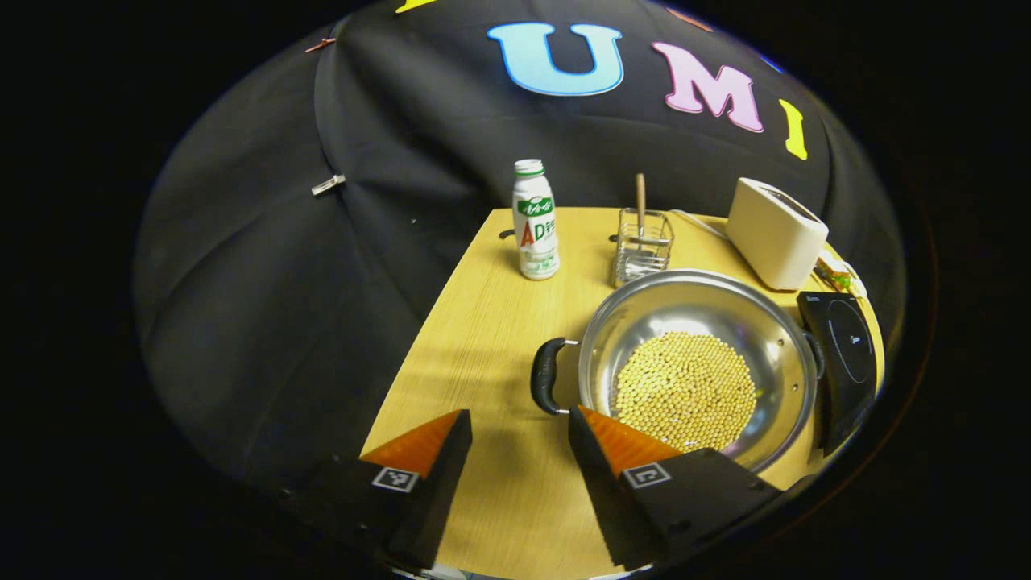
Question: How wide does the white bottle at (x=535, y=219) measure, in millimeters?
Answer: About 56 mm, judging by the image.

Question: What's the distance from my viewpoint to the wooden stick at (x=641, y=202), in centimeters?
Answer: Its depth is about 34.2 cm.

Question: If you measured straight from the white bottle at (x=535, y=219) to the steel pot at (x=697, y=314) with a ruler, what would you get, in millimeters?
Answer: That's roughly 265 mm.

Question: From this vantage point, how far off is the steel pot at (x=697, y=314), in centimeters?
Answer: Looks like 28.3 cm.

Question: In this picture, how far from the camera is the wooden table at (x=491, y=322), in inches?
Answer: 13.2 in.

